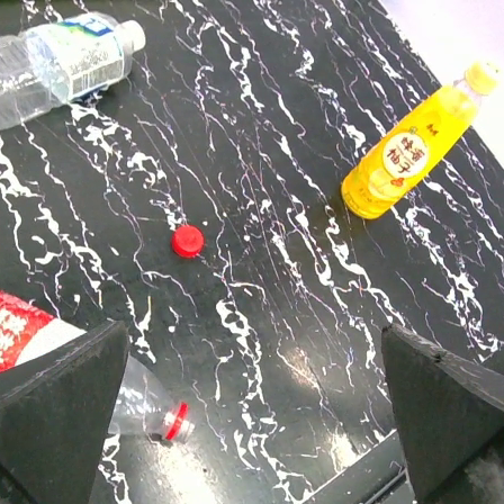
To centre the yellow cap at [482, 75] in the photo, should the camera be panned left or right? right
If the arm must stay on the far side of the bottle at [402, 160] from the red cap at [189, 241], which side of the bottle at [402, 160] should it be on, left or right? right
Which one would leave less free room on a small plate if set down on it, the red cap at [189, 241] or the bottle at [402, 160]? the bottle
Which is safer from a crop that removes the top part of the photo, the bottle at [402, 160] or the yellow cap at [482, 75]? the bottle
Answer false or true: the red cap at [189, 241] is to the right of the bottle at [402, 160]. false
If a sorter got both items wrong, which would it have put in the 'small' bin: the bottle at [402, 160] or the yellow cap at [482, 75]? the bottle
